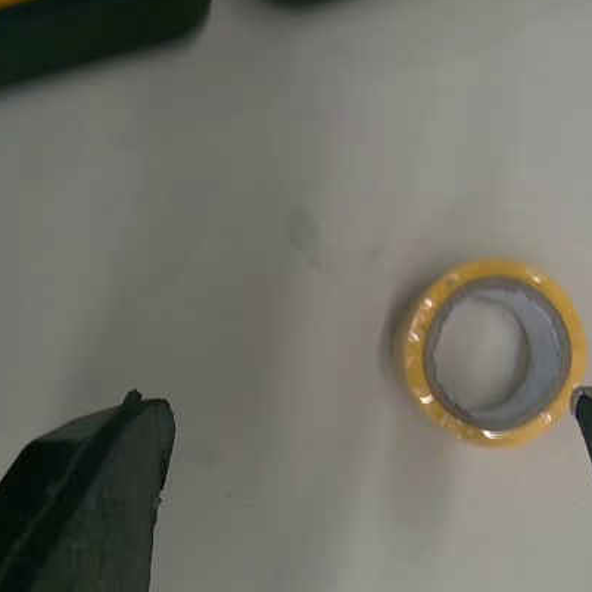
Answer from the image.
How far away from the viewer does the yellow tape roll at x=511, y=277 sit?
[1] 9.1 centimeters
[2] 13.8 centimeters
2
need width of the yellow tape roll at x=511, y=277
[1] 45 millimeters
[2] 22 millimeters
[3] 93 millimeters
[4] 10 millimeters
1
